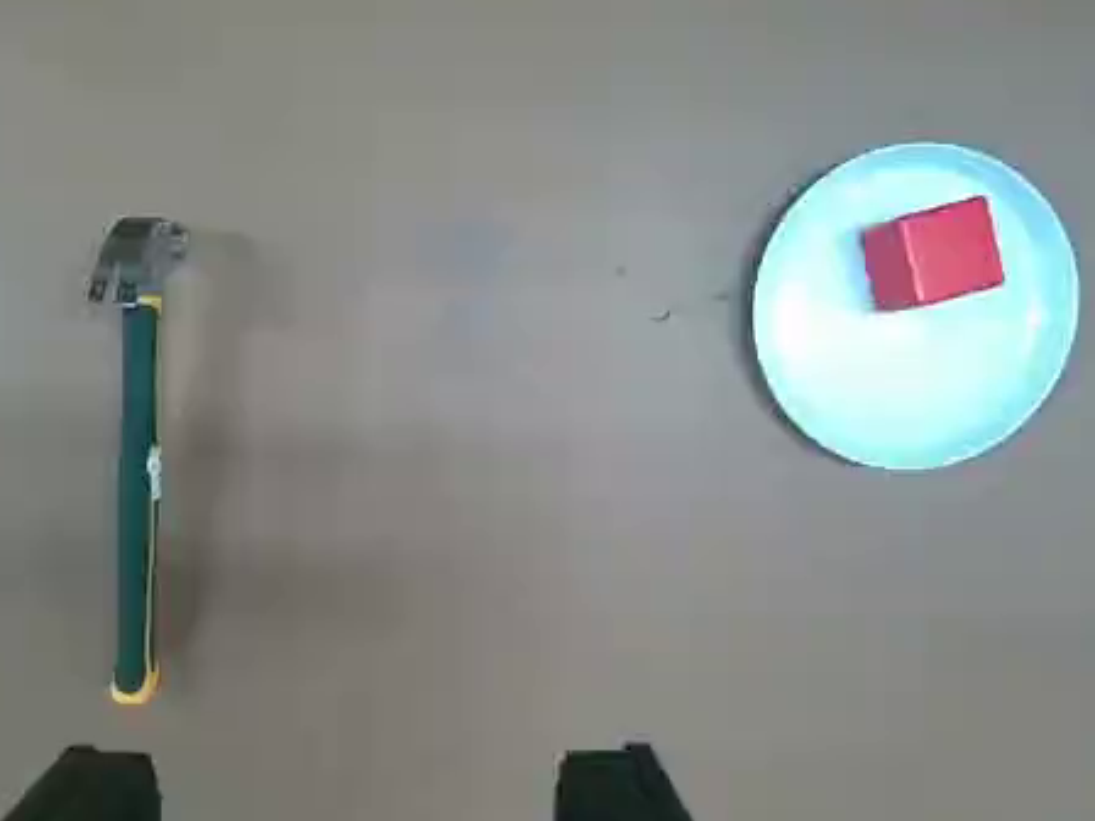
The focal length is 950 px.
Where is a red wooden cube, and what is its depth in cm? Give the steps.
Position in the image: (932, 255)
Edges: (920, 212), (944, 301)
Span in pixels = sqrt((944 - 920)^2 + (301 - 212)^2) = 92 px
Physical span: about 4.9 cm
Distance = focal length * physical span / span in pixels = 950 * 4.9 / 92 = 50.6 cm
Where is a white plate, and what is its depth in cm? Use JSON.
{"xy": [905, 384], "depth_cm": 55.4}
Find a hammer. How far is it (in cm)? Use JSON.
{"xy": [135, 494], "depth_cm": 53.0}
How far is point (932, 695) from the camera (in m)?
0.578
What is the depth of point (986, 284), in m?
0.498
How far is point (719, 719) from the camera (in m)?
0.582
